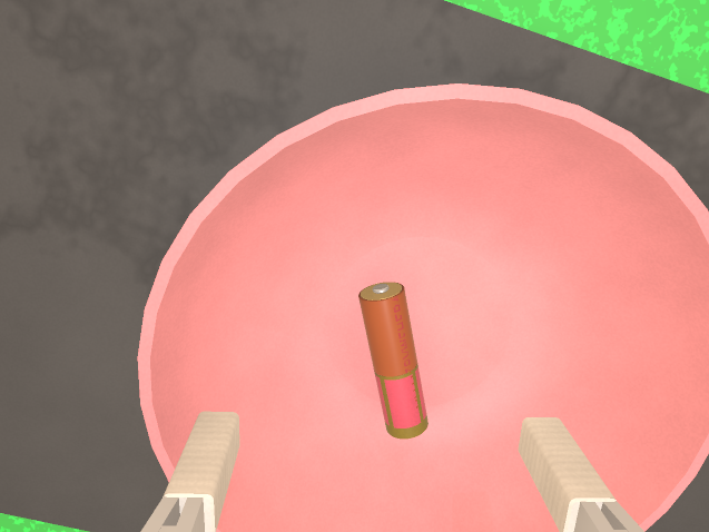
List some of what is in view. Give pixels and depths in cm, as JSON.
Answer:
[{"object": "bowl", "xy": [501, 305], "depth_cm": 17.1}, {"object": "battery", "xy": [394, 358], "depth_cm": 16.0}]

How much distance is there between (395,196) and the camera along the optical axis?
154 millimetres

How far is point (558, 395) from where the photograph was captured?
17.4 centimetres

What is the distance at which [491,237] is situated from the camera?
6.41 inches

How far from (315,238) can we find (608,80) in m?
0.097

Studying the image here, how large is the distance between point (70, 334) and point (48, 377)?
2.0 centimetres

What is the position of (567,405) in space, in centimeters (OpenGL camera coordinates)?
(6.9, -4.6, -17.2)

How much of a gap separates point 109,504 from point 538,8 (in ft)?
0.733

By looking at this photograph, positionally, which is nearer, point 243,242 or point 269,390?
point 243,242

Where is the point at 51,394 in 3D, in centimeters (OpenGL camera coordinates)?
(-10.5, -4.5, -18.3)

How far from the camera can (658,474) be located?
0.150 meters

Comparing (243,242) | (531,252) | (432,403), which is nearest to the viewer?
(243,242)

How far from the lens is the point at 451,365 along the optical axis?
17.8 cm

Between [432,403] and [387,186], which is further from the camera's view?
[432,403]

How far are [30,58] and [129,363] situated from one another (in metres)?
0.098

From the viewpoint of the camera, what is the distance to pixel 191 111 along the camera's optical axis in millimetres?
153

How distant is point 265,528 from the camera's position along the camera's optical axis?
0.517ft

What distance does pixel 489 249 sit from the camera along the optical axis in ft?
0.540
